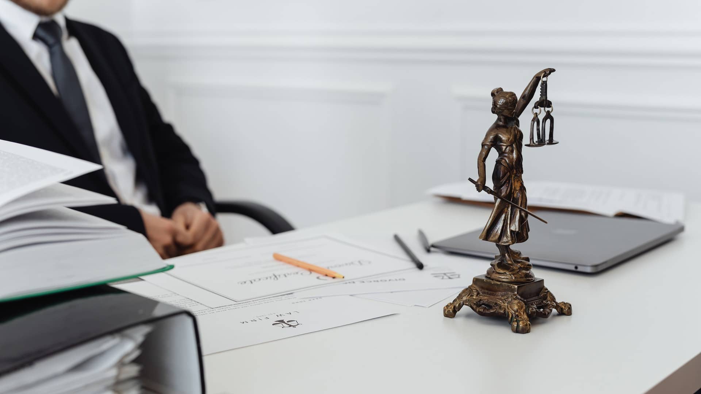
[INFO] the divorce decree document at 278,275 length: 27.6cm.
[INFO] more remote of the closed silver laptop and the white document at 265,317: The closed silver laptop.
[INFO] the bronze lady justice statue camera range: 102.5cm.
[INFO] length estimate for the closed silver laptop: 30.7cm.
